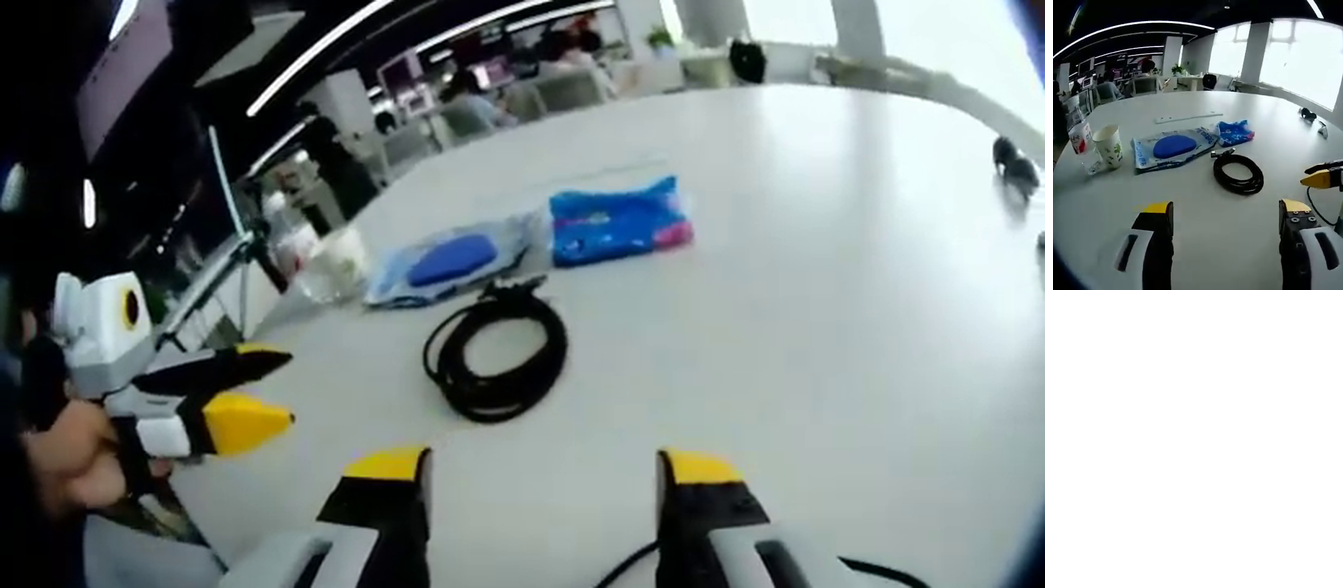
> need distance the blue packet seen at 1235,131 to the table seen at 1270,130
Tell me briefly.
About 198 mm, straight-line.
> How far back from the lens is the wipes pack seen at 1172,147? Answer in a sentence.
It's roughly 304 mm from the lens.
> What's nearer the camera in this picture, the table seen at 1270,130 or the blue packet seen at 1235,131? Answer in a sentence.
That would be the blue packet.
